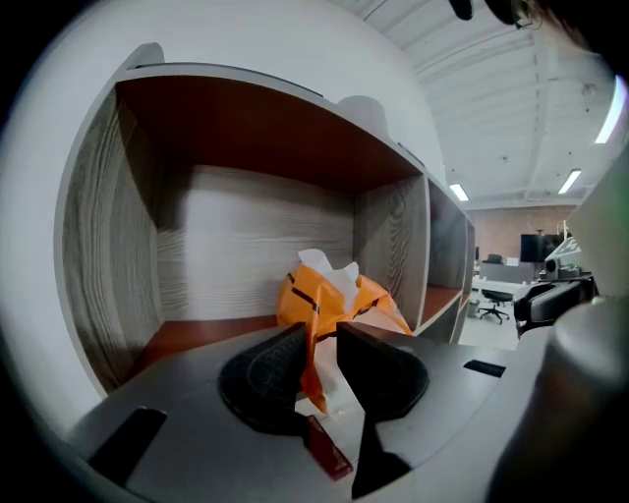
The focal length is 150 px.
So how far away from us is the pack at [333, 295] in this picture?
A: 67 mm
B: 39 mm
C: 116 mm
C: 116 mm
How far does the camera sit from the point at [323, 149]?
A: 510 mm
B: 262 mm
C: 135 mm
C: 135 mm
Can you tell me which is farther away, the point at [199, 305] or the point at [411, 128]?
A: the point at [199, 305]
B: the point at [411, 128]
B: the point at [411, 128]
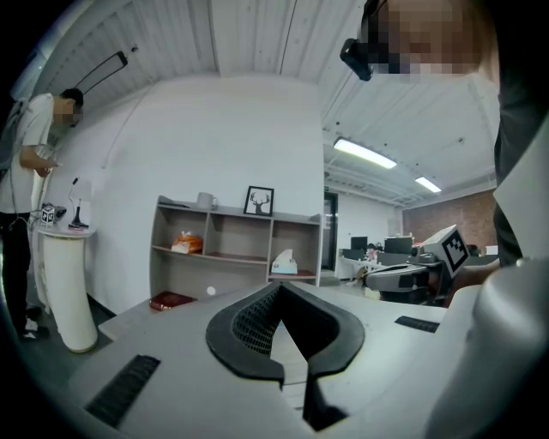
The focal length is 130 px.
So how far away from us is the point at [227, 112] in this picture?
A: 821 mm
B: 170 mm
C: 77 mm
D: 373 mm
A: 821 mm
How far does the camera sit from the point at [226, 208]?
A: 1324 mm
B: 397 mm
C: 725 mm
C: 725 mm
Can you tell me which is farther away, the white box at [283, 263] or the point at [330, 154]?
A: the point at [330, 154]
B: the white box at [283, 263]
A: the point at [330, 154]
